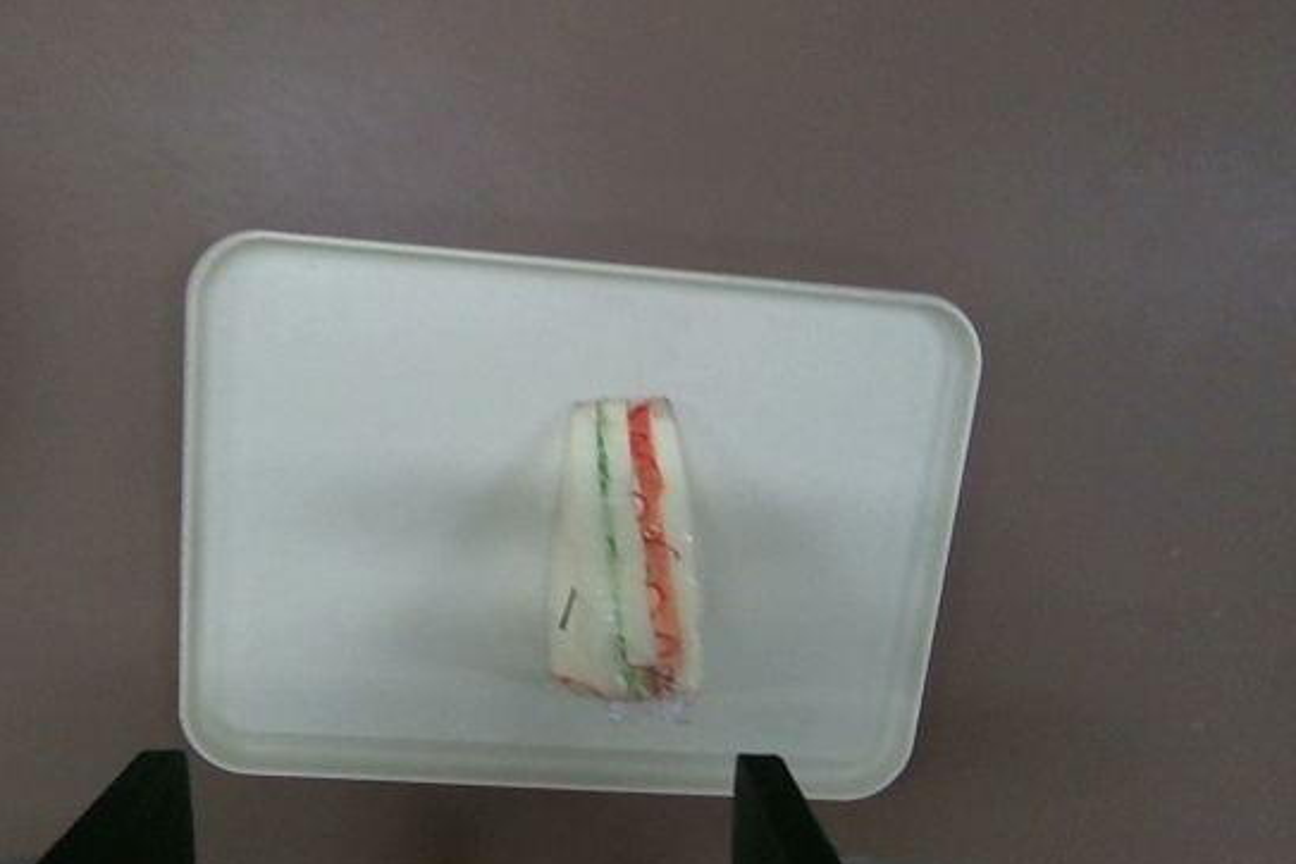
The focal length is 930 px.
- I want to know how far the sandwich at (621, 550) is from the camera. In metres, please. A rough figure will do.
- Roughly 0.40 metres
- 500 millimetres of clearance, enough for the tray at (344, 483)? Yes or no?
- Yes
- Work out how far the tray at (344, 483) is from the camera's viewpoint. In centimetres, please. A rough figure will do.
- Roughly 45 centimetres
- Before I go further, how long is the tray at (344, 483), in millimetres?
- Roughly 386 millimetres
